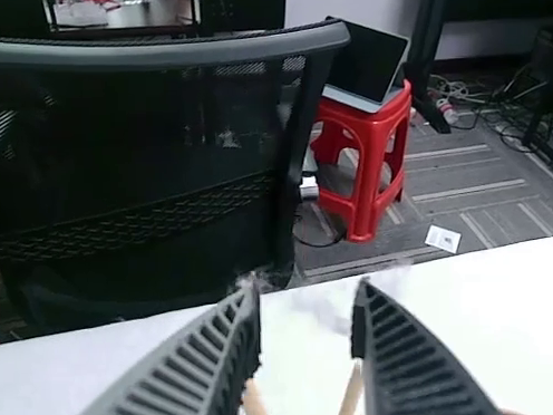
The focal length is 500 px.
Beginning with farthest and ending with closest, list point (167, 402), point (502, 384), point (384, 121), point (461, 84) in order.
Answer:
1. point (461, 84)
2. point (384, 121)
3. point (502, 384)
4. point (167, 402)

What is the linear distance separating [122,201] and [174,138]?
122 mm

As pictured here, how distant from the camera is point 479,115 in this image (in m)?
2.191

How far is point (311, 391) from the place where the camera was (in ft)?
1.315

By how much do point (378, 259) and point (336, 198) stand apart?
229 millimetres

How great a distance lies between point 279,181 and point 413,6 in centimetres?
175.4

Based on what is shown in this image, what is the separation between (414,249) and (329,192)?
0.322 meters

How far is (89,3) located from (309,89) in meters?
0.863

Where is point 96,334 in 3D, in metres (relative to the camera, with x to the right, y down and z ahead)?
(-0.154, 0.108, 0.438)

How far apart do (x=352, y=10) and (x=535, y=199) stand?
1041 mm

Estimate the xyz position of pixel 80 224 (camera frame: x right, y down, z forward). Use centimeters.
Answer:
(-25.5, 2.2, 66.6)

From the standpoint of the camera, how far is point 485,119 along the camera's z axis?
216.7cm

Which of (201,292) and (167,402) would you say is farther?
(201,292)

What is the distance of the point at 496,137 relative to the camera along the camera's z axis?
2.068 meters

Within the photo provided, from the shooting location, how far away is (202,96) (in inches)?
21.99

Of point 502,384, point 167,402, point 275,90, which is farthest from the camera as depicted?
point 275,90

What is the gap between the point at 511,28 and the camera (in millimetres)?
2317

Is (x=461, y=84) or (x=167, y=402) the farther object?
(x=461, y=84)

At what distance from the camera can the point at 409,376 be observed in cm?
9.2

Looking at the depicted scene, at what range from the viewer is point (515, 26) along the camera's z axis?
2.312 meters

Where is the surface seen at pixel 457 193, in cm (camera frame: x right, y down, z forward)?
(65.1, -5.0, 179.4)

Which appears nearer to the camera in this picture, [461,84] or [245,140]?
[245,140]

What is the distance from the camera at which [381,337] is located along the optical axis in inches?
4.10
